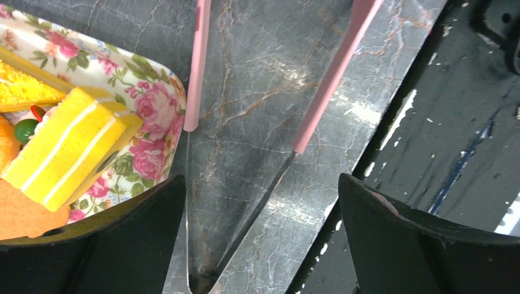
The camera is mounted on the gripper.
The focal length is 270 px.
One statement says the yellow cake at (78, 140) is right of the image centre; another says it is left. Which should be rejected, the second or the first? the first
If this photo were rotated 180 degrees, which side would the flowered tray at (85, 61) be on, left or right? right
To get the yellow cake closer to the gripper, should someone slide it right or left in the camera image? right
